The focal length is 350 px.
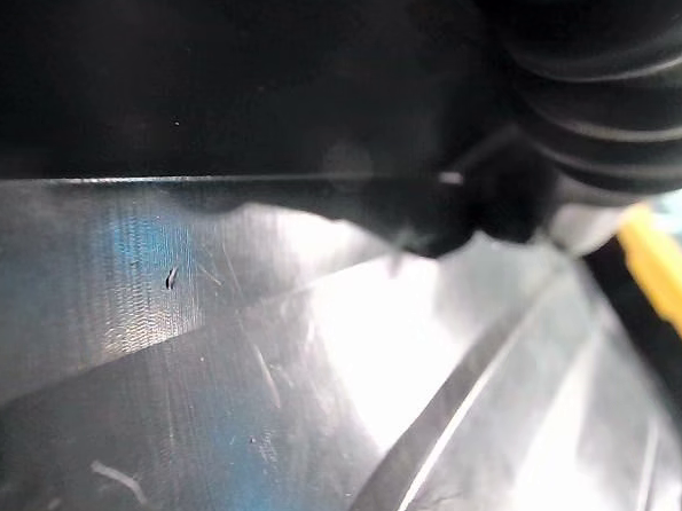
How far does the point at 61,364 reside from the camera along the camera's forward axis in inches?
2.15

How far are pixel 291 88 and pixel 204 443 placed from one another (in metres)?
0.07

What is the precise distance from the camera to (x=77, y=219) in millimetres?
62

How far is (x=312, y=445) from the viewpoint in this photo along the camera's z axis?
7.2 cm

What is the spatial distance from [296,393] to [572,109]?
0.08m

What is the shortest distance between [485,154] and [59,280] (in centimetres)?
11.4

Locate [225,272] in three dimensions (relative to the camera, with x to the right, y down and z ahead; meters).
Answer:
(-0.025, 0.004, 0.074)

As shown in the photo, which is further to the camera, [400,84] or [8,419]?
[400,84]

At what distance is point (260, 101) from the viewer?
0.06 metres

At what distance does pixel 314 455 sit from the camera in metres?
0.07

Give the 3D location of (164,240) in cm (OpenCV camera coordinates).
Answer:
(-3.5, -0.3, 6.9)

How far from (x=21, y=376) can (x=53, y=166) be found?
0.113 ft

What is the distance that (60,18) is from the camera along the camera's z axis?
4.1 cm

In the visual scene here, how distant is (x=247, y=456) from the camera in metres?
0.06

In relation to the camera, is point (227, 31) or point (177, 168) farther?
point (177, 168)

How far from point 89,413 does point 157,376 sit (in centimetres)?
1.1

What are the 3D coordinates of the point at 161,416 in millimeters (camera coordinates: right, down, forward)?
(-31, 28, 59)

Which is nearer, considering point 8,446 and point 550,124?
point 8,446

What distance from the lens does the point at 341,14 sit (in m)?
0.05

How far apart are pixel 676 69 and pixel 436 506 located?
0.433 feet

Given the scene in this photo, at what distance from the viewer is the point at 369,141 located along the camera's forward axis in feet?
0.28
